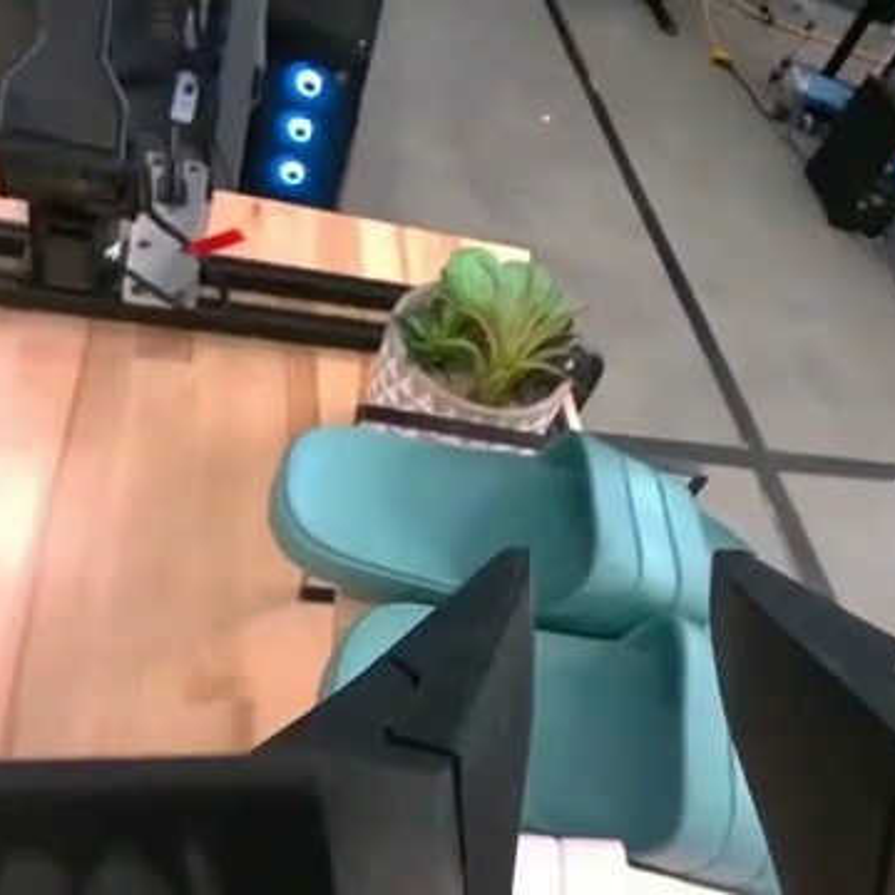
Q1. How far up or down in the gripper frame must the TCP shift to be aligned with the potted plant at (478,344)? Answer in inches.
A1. Down: 2.7 inches.

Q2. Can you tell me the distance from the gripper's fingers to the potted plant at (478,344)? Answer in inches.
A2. About 16.7 inches.

